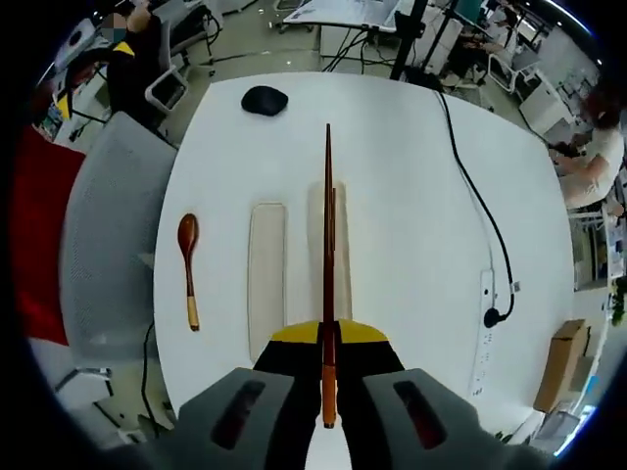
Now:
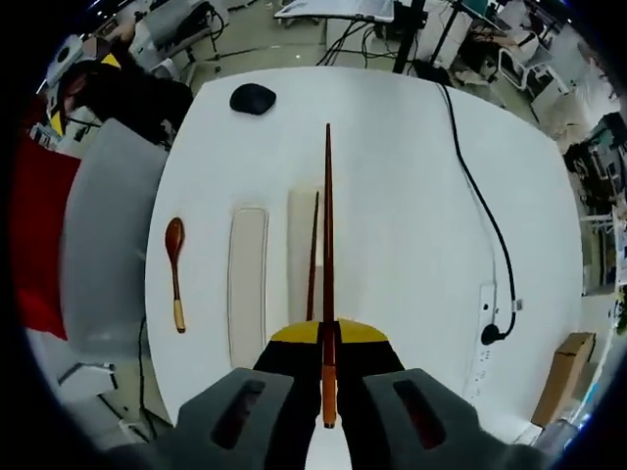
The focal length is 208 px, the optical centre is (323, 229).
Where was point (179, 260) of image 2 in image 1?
[193, 256]
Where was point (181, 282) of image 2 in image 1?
[195, 278]
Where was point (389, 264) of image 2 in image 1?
[400, 254]
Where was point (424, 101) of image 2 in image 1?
[423, 106]
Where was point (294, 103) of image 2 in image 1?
[304, 106]
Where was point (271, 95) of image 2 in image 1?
[284, 97]
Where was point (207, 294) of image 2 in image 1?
[224, 289]
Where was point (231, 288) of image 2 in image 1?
[251, 282]
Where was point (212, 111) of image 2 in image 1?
[222, 111]
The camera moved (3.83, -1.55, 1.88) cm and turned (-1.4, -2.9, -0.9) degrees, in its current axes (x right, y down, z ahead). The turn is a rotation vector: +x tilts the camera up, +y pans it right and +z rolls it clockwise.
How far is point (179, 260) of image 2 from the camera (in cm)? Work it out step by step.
Match in image 1: (193, 256)
Lens distortion: too large to triangulate
Depth by eye ≈ 26.7 cm
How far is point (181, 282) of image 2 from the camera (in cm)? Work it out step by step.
Match in image 1: (195, 278)
Lens distortion: too large to triangulate
Depth by eye ≈ 26.0 cm
